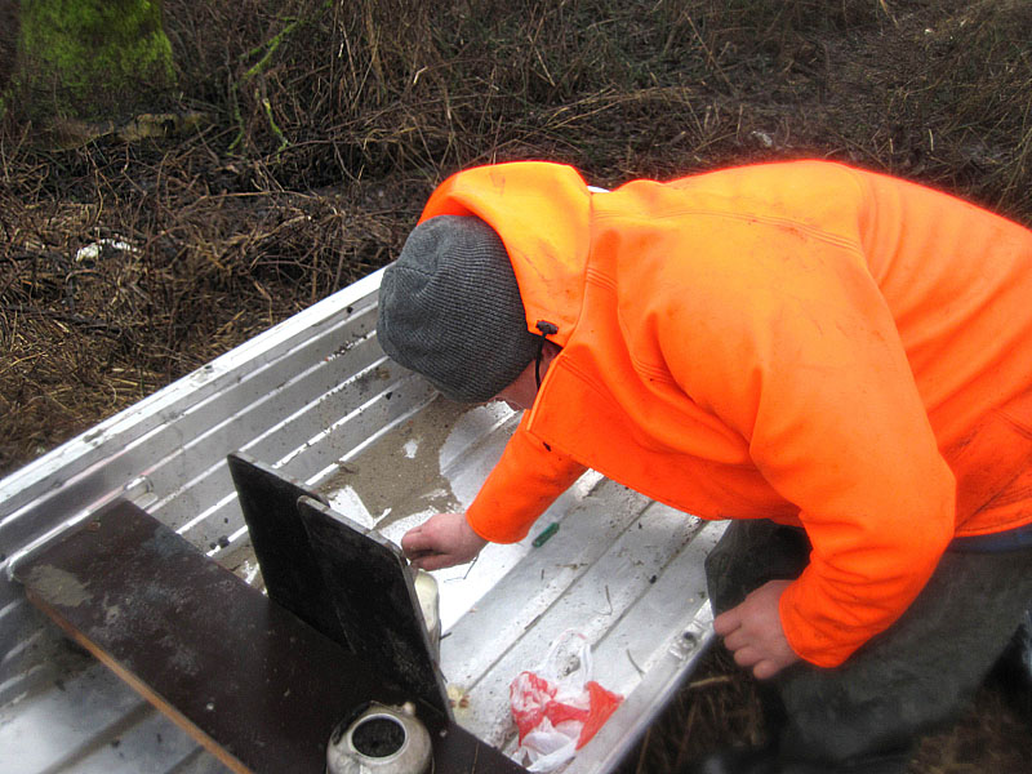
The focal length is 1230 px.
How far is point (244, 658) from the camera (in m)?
1.482
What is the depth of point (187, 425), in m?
1.819
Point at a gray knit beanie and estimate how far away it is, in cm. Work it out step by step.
Pixel: (456, 310)
Endpoints: (428, 219), (483, 400)
Size in the image = sqrt((483 - 428)**2 + (400 - 219)**2) = 189 px
Actual size ~ 22.0 cm
Depth = focal length * actual size / size in the image = 1230 * 22.0 / 189 = 143.2 cm
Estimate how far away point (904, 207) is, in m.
1.410
